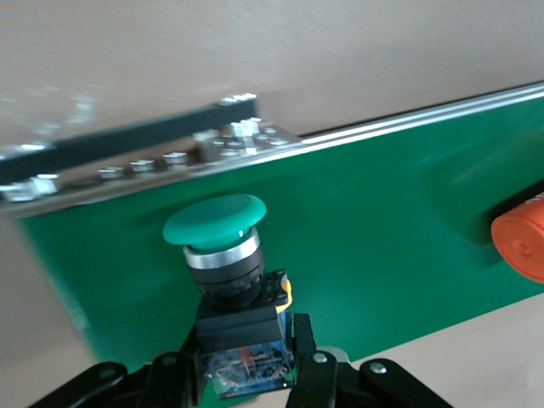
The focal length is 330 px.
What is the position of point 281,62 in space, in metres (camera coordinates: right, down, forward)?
(0.004, -0.092, 0.208)

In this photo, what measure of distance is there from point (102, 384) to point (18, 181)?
92 mm

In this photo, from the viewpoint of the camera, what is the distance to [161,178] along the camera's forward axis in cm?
14.9

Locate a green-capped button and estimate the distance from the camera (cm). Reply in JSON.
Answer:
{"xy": [214, 222], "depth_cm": 12.1}

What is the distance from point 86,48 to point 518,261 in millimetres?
278

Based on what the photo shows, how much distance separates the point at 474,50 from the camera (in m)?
0.239

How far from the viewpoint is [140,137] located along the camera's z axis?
6.11 inches

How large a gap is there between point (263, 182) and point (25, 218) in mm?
104

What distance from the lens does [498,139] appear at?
18.2 centimetres

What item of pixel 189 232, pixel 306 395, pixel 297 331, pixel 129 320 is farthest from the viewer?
pixel 129 320

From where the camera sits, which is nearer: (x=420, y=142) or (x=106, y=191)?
(x=106, y=191)

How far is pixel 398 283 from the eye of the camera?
7.93 inches

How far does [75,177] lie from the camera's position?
0.146 m

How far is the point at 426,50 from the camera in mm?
229

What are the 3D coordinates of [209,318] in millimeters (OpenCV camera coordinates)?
(-25, 42, 124)

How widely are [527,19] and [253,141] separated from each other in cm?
23.1

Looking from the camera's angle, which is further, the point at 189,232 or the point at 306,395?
the point at 189,232

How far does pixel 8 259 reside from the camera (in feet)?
0.686
